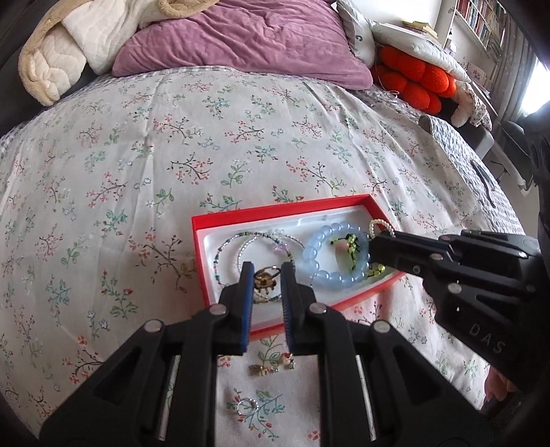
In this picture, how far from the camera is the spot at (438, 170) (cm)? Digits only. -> 34.8
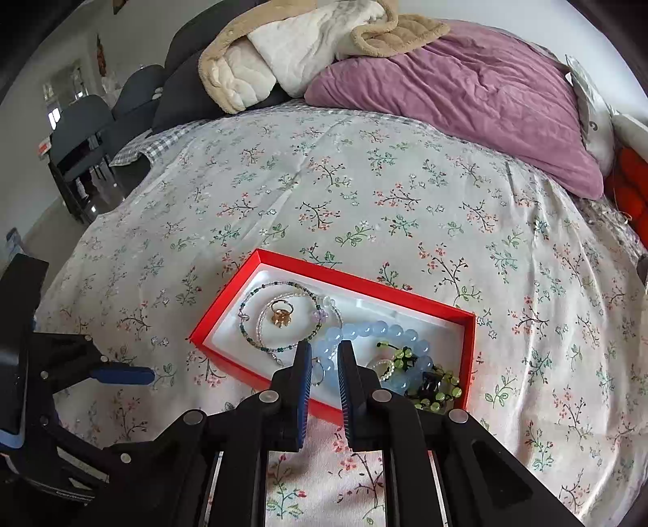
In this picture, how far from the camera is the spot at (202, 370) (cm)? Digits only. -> 19.2
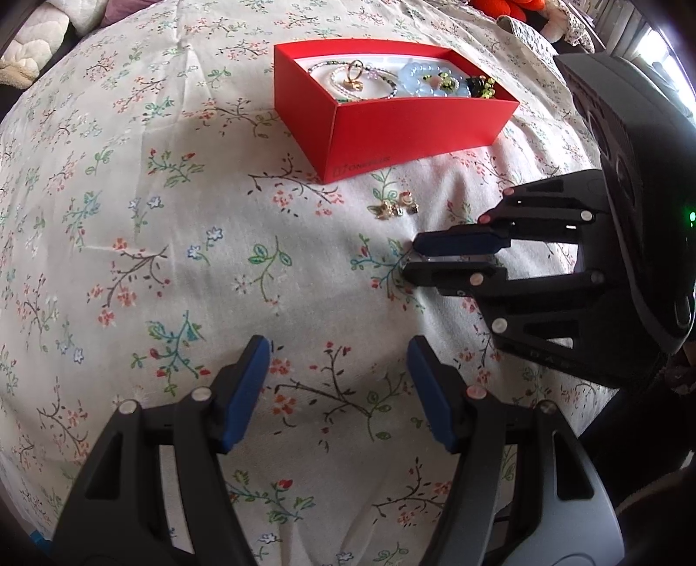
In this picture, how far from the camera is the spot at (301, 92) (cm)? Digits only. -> 12.7
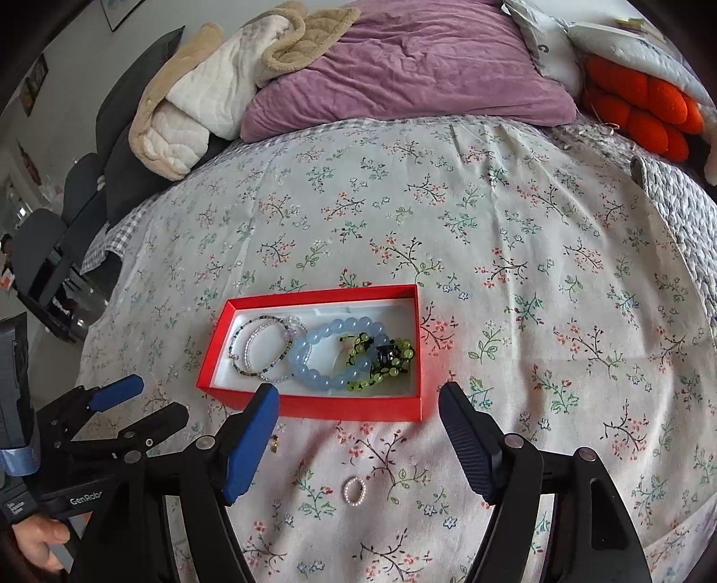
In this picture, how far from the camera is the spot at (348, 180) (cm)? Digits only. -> 36.9
